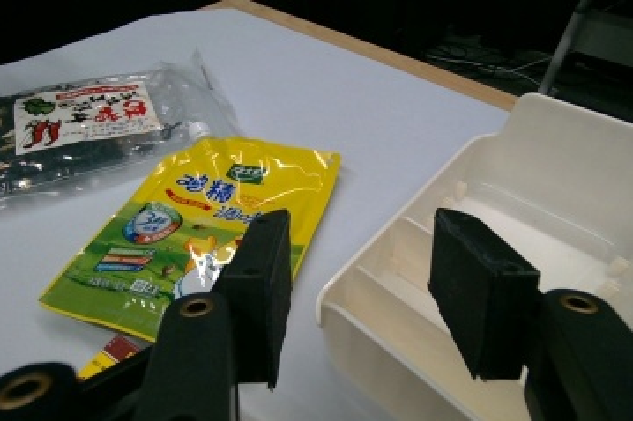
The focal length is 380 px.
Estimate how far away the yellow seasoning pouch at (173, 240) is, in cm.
27.5
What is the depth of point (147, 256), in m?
0.26
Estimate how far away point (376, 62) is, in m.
0.50
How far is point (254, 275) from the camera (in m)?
0.07
